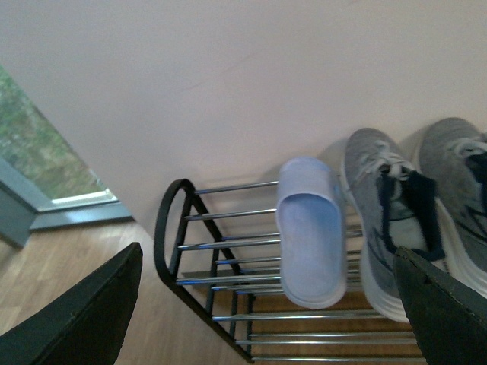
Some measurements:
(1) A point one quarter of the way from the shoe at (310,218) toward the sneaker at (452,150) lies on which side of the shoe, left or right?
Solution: right
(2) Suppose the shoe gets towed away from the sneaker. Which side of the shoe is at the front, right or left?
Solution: left
